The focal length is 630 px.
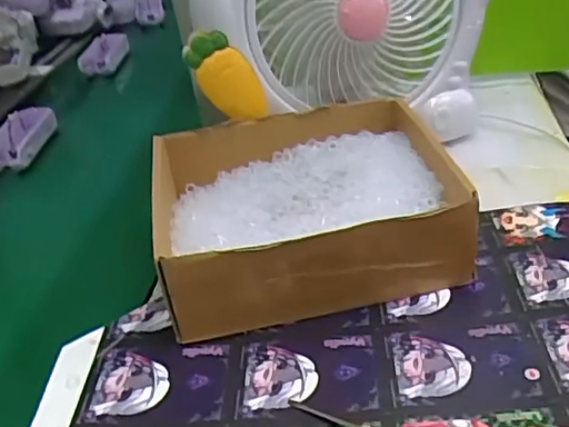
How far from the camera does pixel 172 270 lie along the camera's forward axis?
38.1 cm

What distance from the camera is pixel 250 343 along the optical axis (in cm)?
40.8

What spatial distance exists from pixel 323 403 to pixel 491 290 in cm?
14.1

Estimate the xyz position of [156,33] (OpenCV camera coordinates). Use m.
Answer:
(-0.200, -0.281, 0.986)

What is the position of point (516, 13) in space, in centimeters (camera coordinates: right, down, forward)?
(24.8, -21.4, 66.2)

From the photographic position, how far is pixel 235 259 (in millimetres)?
380

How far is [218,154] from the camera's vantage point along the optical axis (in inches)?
20.62

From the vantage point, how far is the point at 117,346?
0.415 m

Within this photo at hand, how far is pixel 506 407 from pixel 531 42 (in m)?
0.529

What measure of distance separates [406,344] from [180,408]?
0.471 feet

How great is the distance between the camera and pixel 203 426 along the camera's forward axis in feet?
1.188

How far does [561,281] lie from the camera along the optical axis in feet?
1.352

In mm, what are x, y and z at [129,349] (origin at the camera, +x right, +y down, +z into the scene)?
(-101, 89, 413)

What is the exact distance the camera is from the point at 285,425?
355 mm

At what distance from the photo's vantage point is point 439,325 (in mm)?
401

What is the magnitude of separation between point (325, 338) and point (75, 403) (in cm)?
15.7

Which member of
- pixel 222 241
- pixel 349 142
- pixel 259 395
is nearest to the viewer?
pixel 259 395

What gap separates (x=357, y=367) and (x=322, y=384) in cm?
2.4

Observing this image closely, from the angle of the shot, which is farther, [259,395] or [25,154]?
[25,154]

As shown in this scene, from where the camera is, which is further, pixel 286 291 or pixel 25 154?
pixel 25 154

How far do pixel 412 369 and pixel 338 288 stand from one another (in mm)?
71

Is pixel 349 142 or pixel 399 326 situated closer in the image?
pixel 399 326

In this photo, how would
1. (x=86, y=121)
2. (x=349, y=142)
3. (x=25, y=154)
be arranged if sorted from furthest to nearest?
(x=86, y=121) → (x=25, y=154) → (x=349, y=142)
